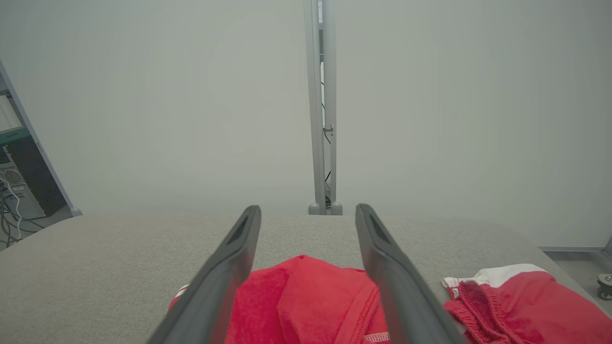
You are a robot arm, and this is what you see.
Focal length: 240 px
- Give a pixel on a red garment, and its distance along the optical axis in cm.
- 306,305, 21.7cm
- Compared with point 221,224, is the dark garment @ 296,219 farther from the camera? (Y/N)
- This image doesn't seem to have a dark garment in it.
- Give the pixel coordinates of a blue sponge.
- I can't find the blue sponge in this picture.
